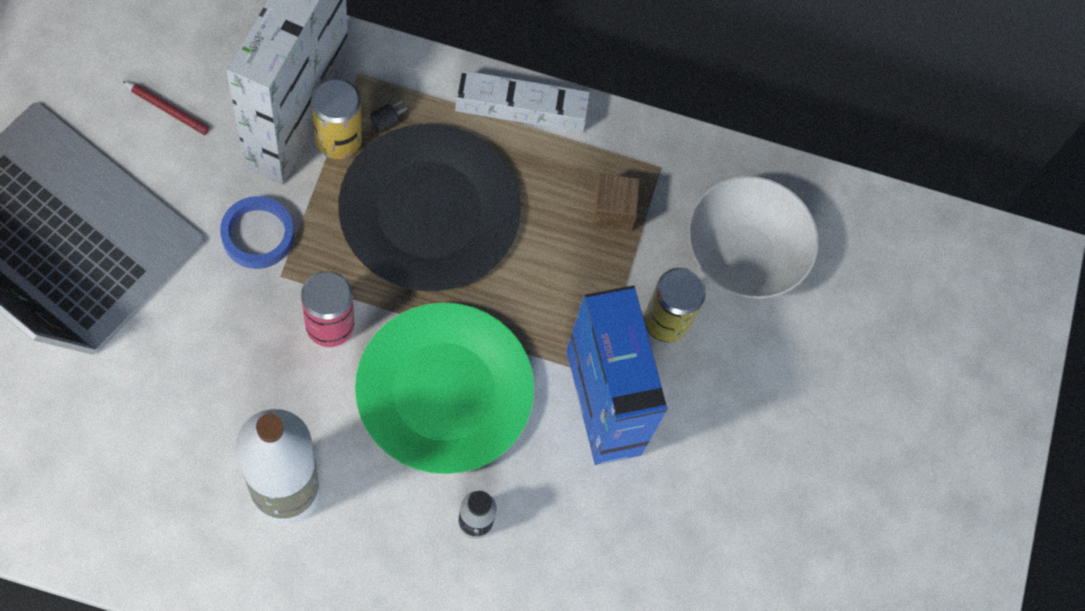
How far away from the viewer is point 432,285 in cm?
220.8

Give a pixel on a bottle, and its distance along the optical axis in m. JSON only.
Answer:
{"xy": [477, 514], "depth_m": 2.013}

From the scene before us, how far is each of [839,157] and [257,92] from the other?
4.087 ft

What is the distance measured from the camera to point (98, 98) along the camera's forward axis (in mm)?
2278

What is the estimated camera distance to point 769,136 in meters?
2.90

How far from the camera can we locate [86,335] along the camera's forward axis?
84.45 inches

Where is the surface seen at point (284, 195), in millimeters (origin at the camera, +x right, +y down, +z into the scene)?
(-358, -153, 2252)

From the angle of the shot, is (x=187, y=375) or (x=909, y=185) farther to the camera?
(x=909, y=185)

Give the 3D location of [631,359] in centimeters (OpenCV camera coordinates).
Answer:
(10.8, 6.6, 197.8)

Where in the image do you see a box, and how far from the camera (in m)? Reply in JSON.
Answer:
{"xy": [284, 79], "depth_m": 2.040}

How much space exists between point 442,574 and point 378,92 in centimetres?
69.7

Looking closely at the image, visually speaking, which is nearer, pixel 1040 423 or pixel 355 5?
pixel 1040 423

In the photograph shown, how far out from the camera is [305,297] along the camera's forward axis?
6.805ft

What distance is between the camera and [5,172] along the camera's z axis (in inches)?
87.17

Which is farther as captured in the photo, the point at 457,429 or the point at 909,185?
the point at 909,185

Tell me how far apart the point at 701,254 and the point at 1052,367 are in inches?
20.33

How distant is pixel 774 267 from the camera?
2.27m

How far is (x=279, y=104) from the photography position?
206.5 centimetres

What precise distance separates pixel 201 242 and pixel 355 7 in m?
0.82
